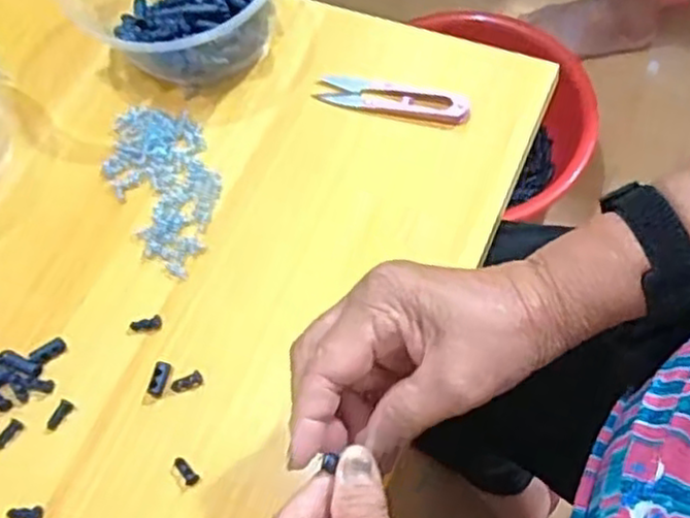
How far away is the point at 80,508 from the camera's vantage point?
40.9 centimetres

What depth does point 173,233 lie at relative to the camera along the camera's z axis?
0.478m

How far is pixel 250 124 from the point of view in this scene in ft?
1.665

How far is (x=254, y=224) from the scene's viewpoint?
1.564 ft

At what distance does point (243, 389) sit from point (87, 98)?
239mm

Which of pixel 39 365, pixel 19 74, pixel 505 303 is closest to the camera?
pixel 505 303

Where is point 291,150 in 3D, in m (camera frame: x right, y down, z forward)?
(-0.031, -0.069, 0.497)

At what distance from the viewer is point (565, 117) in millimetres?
999

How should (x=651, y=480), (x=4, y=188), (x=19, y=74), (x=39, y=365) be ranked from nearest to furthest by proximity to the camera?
(x=651, y=480), (x=39, y=365), (x=4, y=188), (x=19, y=74)

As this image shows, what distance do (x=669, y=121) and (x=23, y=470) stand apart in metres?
0.967

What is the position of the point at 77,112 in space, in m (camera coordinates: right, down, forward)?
(-0.168, -0.093, 0.539)

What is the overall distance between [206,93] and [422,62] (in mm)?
143

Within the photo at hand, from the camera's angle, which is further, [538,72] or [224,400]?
[538,72]

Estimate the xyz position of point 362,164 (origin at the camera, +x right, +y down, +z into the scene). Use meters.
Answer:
(0.014, -0.060, 0.487)

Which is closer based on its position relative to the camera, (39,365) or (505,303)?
(505,303)

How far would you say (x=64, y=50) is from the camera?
0.573 meters

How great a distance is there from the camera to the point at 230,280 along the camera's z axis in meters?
0.462

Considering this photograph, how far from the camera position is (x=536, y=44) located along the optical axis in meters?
0.993

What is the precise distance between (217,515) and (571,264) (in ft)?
0.736

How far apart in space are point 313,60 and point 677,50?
777mm

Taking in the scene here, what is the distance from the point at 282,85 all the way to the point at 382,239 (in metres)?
0.135

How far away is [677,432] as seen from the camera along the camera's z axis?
0.260 metres

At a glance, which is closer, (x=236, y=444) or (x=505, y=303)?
(x=505, y=303)
